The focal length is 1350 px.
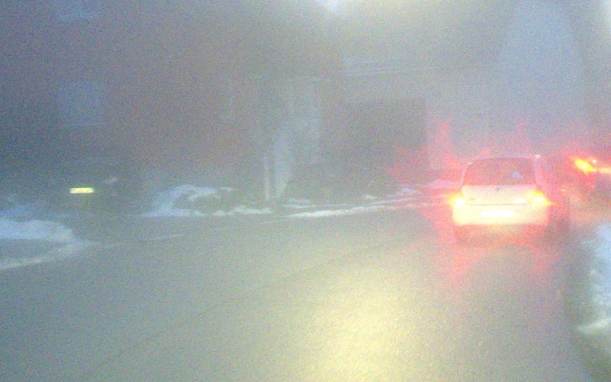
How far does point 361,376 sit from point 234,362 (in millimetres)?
1115

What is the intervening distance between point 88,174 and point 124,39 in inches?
262

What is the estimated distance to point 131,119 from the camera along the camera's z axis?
35.7 metres

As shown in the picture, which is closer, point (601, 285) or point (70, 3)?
point (601, 285)

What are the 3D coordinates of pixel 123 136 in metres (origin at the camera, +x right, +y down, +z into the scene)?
(-4.81, -1.44, 35.80)

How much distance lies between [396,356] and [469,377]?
110 cm

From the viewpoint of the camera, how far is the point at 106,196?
3026cm

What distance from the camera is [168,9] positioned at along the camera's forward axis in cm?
3516

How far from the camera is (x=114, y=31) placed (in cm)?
3582

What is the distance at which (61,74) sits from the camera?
119 ft

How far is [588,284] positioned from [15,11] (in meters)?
25.1

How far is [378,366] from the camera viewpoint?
32.2 feet

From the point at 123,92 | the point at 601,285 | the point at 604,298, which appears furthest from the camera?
the point at 123,92

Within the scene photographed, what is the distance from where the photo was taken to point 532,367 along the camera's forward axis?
984cm

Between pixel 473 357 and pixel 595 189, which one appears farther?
pixel 595 189

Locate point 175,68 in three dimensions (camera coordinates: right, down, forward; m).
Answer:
(-3.38, -3.17, 35.14)

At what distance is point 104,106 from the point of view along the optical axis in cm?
3618

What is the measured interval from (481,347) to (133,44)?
2621 cm

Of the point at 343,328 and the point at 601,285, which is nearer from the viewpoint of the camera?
the point at 343,328

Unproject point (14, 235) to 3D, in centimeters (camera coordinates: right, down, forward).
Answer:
(-465, 71, 2170)

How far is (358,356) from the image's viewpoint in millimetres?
10126

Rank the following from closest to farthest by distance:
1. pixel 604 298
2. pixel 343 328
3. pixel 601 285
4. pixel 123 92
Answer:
1. pixel 343 328
2. pixel 604 298
3. pixel 601 285
4. pixel 123 92

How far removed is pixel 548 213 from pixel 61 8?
19.4 m
